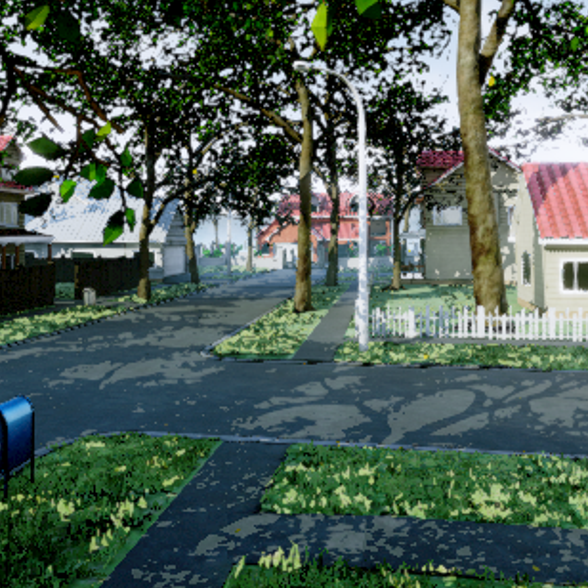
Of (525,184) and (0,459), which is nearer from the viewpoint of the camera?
(0,459)

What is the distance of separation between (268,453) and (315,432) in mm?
1424

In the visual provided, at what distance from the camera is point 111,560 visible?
7.18 m

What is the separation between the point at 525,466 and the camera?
983 cm

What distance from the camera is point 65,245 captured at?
47766 mm

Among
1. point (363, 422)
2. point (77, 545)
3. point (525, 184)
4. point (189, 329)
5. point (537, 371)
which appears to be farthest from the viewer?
point (525, 184)

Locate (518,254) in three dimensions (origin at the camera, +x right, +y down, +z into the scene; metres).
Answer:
(11.08, -2.05, 30.11)

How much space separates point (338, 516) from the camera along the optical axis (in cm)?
809

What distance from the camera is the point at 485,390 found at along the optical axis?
1476 centimetres

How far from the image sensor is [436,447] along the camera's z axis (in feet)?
35.9

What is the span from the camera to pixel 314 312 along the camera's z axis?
28939 millimetres

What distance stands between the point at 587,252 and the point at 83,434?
20.6m

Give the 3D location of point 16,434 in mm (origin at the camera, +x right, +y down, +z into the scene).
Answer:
(-3876, 1909, 8805)

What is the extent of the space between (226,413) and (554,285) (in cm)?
1699

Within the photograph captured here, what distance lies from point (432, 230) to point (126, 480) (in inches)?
1417

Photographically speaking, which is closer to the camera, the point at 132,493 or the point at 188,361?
the point at 132,493

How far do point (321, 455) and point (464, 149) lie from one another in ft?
50.0

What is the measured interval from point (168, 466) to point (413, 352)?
36.1ft

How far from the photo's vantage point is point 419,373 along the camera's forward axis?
16.6m

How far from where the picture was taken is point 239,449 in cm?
1080

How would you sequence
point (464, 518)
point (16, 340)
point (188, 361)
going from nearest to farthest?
point (464, 518), point (188, 361), point (16, 340)

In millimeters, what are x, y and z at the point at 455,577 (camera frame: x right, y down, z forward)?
(1677, 2897, 6714)

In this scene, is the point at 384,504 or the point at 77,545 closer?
the point at 77,545
